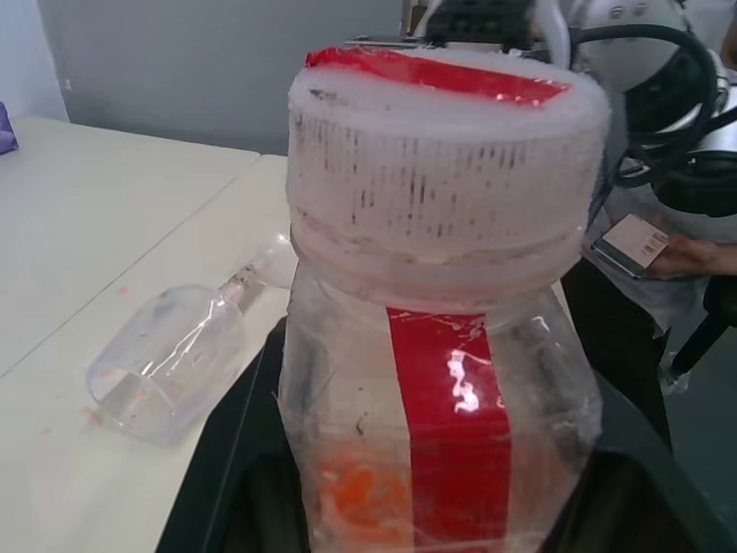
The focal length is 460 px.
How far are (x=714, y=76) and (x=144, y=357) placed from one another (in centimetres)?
38.6

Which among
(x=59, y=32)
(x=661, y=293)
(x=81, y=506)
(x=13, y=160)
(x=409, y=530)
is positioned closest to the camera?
(x=409, y=530)

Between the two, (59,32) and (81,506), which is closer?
(81,506)

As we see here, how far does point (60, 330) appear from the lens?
331mm

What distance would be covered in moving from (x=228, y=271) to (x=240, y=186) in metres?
0.19

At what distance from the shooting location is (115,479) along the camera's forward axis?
0.24 metres

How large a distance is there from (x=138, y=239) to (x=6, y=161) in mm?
290

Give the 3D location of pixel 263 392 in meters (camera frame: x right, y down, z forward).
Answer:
(-0.015, 0.017, 0.066)

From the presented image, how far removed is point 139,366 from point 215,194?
11.64 inches

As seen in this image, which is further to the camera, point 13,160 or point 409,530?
point 13,160

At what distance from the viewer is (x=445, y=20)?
0.671 feet

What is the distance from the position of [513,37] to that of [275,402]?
205 millimetres

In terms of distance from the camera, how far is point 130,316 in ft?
1.14

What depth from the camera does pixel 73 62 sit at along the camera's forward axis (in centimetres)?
74.7

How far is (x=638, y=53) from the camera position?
25.4 cm

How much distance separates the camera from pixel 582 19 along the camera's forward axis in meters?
0.25

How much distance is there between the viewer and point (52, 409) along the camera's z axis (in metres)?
0.27

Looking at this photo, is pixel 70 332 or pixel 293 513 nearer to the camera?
pixel 293 513

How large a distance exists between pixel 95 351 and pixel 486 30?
313mm

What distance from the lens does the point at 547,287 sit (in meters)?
0.07

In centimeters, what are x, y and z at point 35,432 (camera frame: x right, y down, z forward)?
(-19.5, 9.0, 26.1)

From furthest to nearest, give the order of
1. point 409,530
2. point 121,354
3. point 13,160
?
point 13,160 > point 121,354 > point 409,530

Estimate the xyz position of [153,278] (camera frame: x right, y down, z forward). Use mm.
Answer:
(-187, 0, 391)
